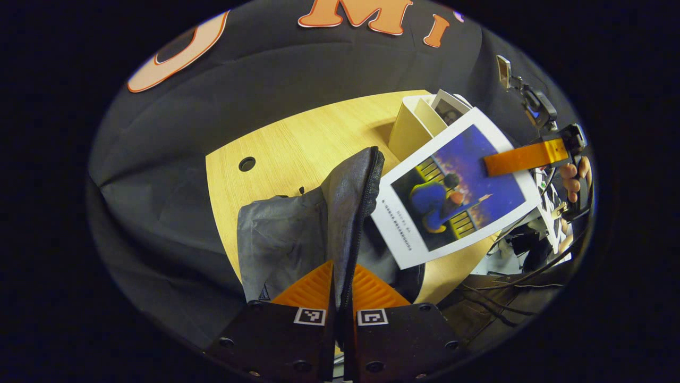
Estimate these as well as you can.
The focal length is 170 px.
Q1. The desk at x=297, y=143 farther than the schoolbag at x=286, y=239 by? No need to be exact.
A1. approx. 0.15 meters

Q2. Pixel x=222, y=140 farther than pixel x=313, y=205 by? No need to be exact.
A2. approx. 0.07 meters

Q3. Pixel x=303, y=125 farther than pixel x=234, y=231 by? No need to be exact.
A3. approx. 0.16 meters

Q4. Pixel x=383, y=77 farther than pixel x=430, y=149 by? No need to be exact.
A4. approx. 0.34 meters

